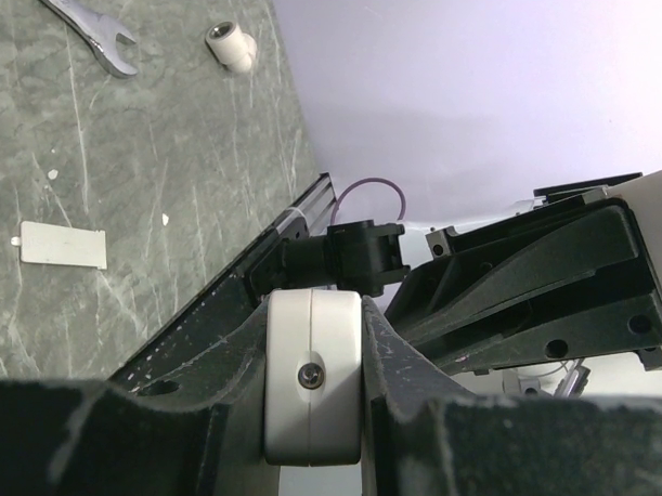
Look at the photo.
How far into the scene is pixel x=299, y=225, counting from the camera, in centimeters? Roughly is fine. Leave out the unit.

65

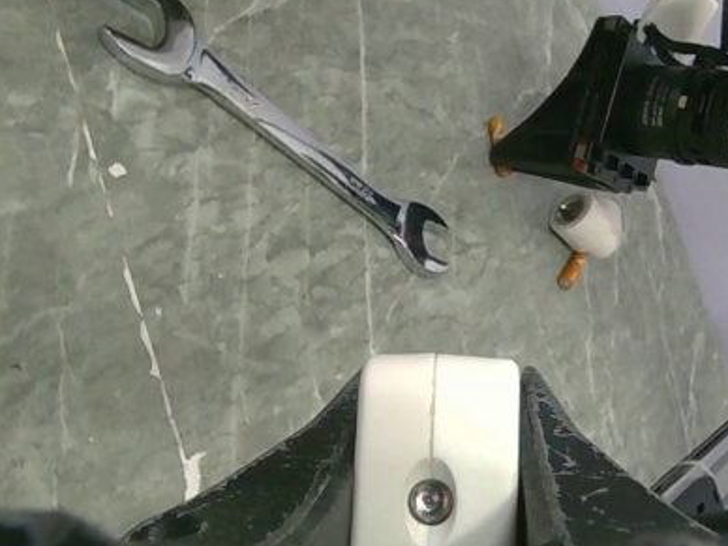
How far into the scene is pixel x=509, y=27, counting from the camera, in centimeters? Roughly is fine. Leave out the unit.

65

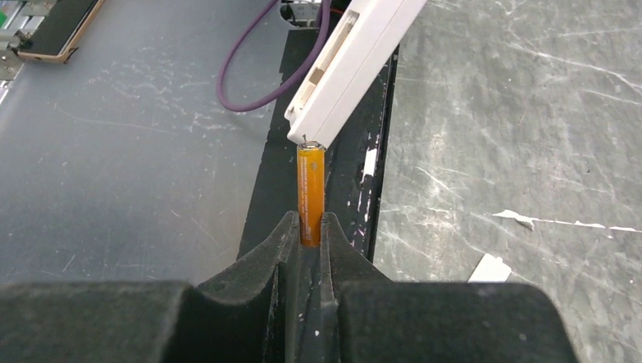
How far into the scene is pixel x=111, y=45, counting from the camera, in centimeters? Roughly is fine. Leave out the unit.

48

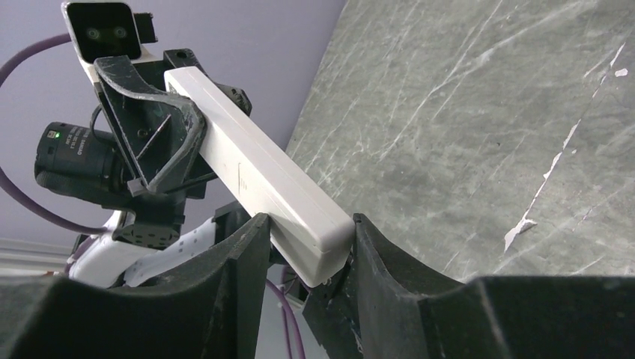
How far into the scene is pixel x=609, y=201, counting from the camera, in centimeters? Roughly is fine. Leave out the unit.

21

